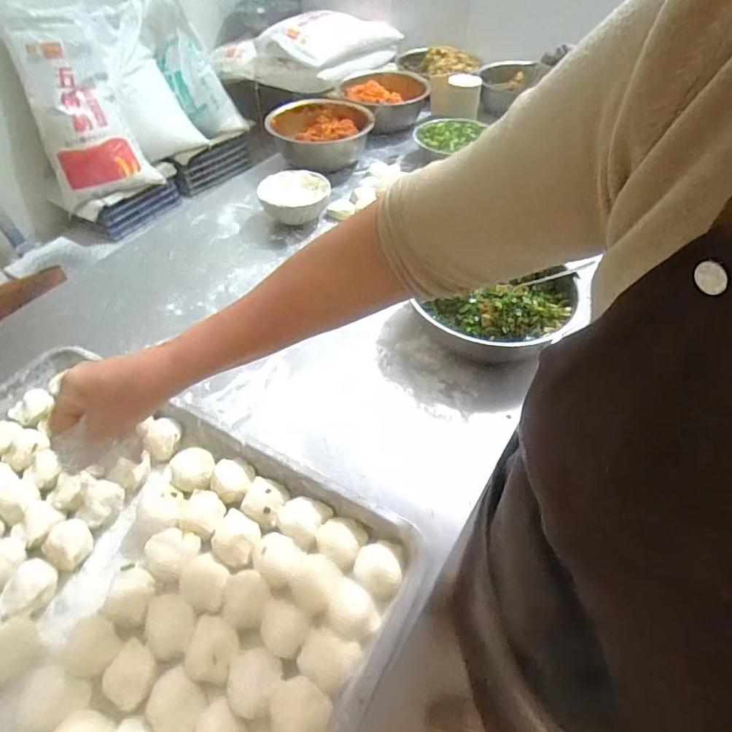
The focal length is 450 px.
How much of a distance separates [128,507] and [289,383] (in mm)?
243

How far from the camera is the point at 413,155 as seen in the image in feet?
3.552

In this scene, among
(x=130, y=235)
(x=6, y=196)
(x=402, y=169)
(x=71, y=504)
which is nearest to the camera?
(x=71, y=504)

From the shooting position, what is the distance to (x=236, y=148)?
2.269m

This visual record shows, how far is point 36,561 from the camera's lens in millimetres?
466

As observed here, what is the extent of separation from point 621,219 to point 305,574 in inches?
16.23

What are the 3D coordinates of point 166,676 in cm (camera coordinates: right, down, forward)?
(-17.9, 27.8, 40.5)

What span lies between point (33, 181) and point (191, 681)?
2183 millimetres

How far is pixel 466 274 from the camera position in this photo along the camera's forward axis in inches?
13.01

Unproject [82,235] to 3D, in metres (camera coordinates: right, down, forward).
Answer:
(-1.297, -0.596, 2.067)

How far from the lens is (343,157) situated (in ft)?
3.587

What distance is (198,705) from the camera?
0.397 meters

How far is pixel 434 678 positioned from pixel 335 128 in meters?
1.248

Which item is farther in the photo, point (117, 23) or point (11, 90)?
point (117, 23)

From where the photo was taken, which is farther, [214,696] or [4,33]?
[4,33]

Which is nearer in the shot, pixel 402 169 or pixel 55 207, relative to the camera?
pixel 402 169

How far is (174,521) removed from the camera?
0.488 meters

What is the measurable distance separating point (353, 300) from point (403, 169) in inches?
30.52

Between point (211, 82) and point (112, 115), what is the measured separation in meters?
0.499

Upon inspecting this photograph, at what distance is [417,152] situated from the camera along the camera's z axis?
1.081 m

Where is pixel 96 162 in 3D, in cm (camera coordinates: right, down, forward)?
(-114.0, -86.3, 191.1)

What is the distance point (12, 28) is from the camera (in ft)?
5.230

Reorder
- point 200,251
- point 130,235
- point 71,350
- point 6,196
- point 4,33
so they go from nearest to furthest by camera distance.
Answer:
point 71,350 → point 200,251 → point 4,33 → point 6,196 → point 130,235
